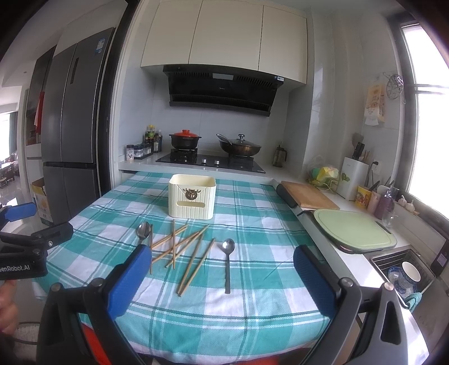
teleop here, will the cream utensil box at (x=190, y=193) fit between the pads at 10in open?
Yes
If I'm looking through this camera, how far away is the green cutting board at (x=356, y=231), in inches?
18.7in
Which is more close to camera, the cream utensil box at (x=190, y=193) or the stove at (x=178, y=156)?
The cream utensil box
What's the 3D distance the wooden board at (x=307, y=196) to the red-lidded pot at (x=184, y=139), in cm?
91.8cm
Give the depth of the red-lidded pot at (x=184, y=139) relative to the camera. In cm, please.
120.5cm
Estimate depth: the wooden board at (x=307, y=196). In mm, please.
733mm
